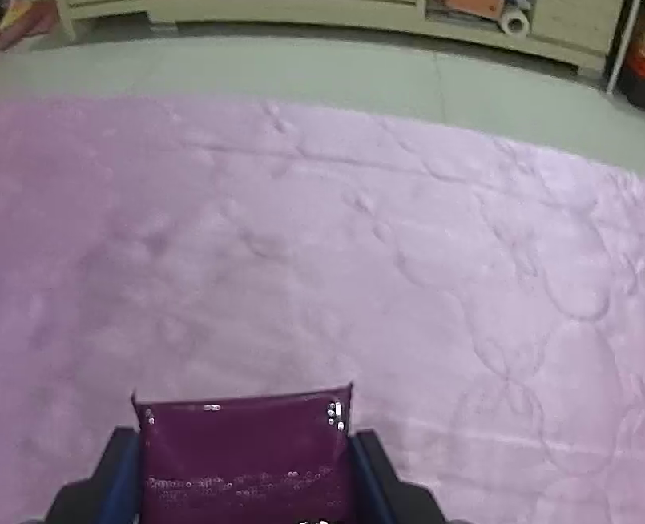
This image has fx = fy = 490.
Tell me how far into the scene the pink quilted cover at (483, 267) sits, measured from the camera. No need to be exact. Say it as you would aloud. -> Two hundred twelve millimetres
the depth at the small purple pouch at (247, 476)? No need to be exact. Say it as you would aloud. -> One hundred two millimetres
If I'm looking through this camera, how far away is the point at (401, 64)? No need to be exact. Say it as you would aloud. -> One thousand one hundred sixty-seven millimetres
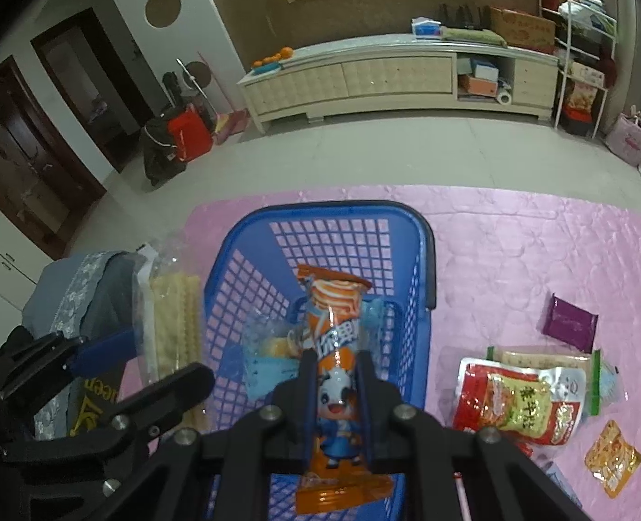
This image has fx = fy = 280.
Tell me how far into the scene the orange snack tube at (335, 355) sits, measured from the camera. No need to be exact. Say it as you would aloud. -> One hundred six millimetres
the depth at the point at (458, 93)? No need to be exact. Say it as you would aloud. -> One thousand ninety-nine millimetres
If I'm looking through this camera, how far away is the point at (521, 87)? No need to be exact. Say it as you would aloud. -> Nine hundred fourteen millimetres
